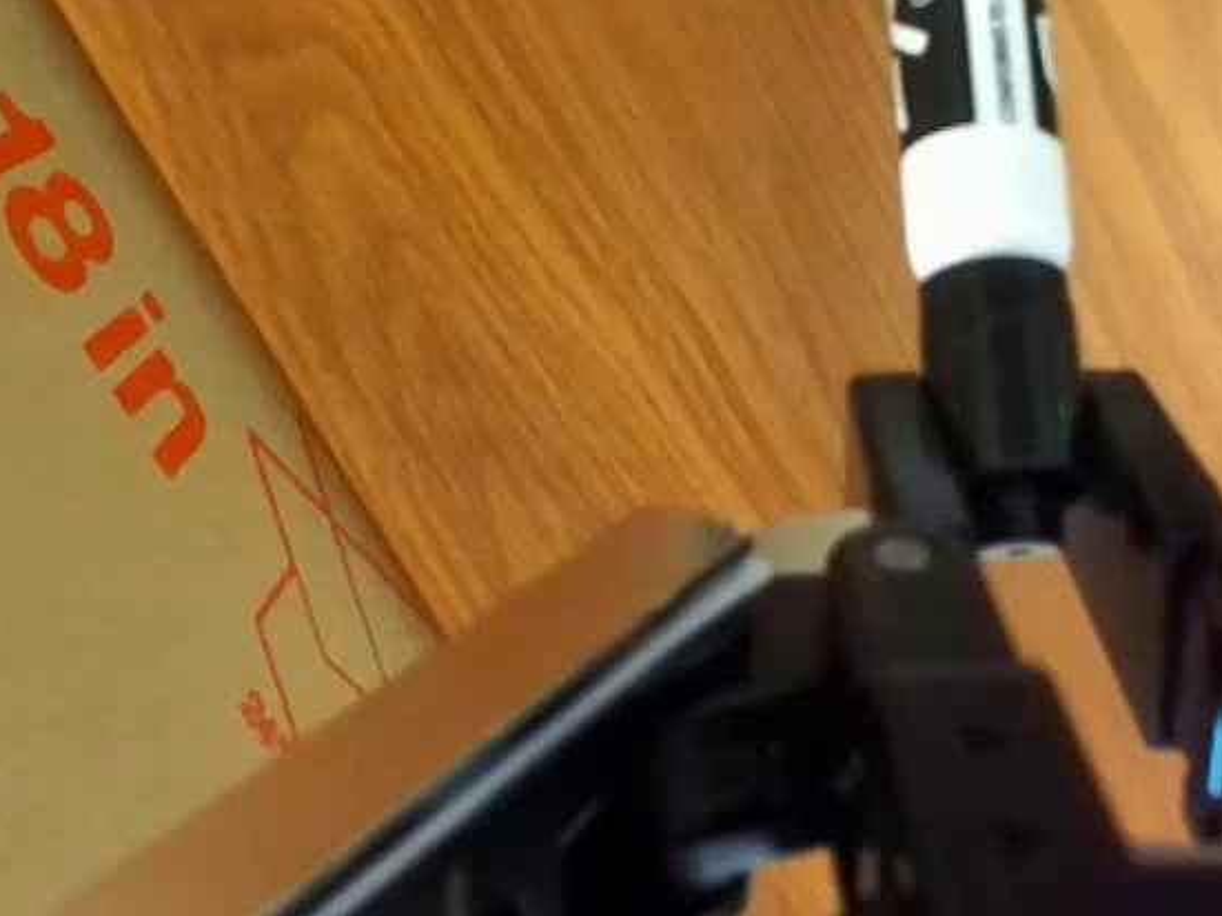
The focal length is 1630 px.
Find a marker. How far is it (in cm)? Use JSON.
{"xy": [979, 156], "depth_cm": 17.3}
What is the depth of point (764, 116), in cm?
34.0
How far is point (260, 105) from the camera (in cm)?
35.0
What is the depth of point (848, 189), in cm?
34.3
